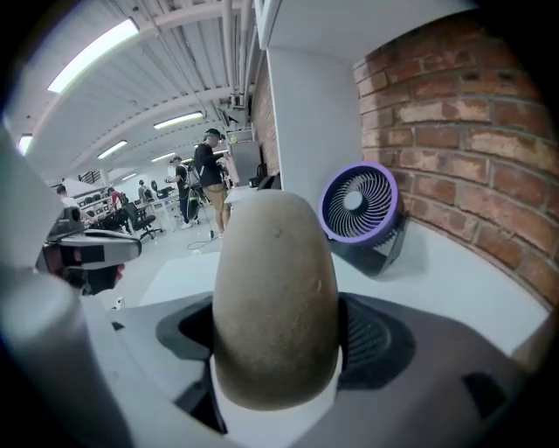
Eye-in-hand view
The camera's distance to the spot at pixel (240, 194) comes out to 129.8 cm.
The camera's distance to the spot at pixel (179, 283) comes out to 24.1 cm.
The camera's distance to the spot at pixel (169, 228) comes out to 254.8 cm.
The camera's distance to the spot at pixel (336, 201) comes out to 25.7 cm.
The camera's distance to the spot at pixel (281, 321) comes out to 6.1 cm.
The camera's distance to the spot at pixel (165, 161) comes out to 298.9 cm.
The spot at pixel (179, 283) lies at a distance from the spot at pixel (165, 161) of about 470.0 cm.
